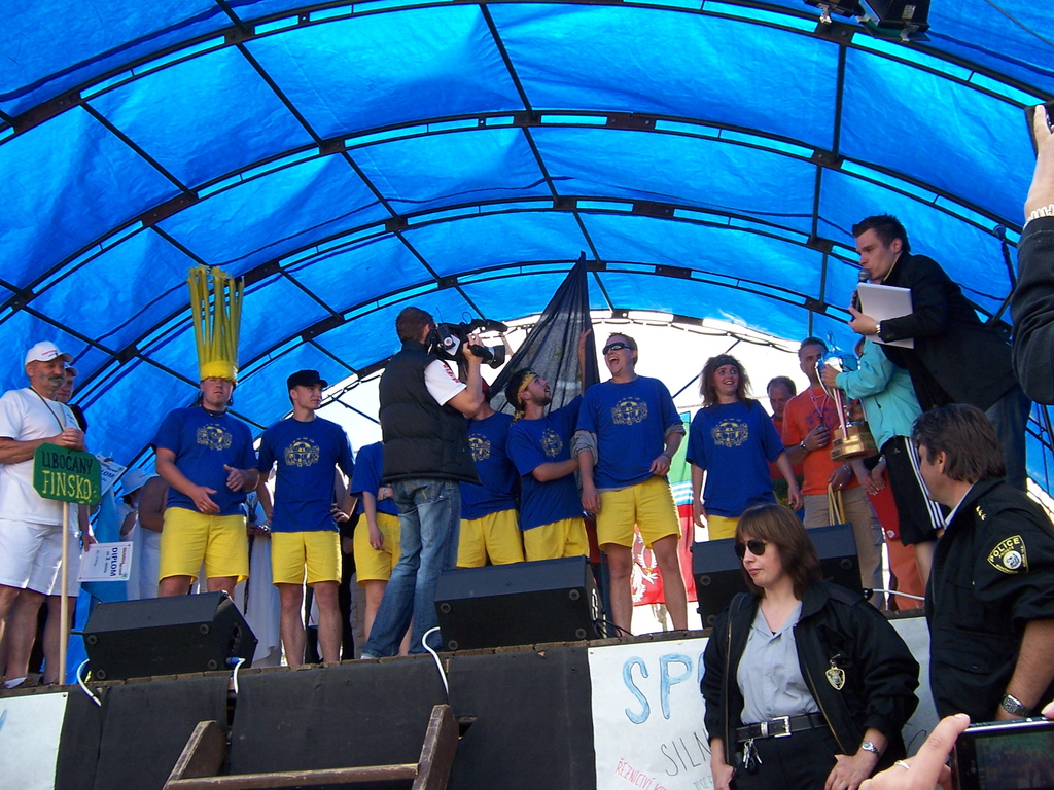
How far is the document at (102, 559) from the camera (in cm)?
545.0
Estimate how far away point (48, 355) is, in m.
5.36
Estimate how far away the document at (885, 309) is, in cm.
395.0
